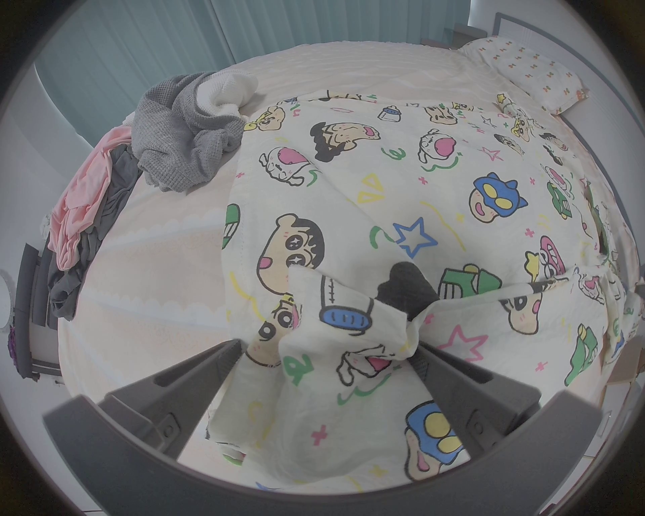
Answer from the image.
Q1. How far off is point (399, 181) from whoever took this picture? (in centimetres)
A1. 10.8 cm

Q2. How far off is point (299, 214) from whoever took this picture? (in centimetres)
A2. 10.7 cm

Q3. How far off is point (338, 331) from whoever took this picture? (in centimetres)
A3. 6.5 cm

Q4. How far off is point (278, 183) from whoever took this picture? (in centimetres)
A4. 11.9 cm

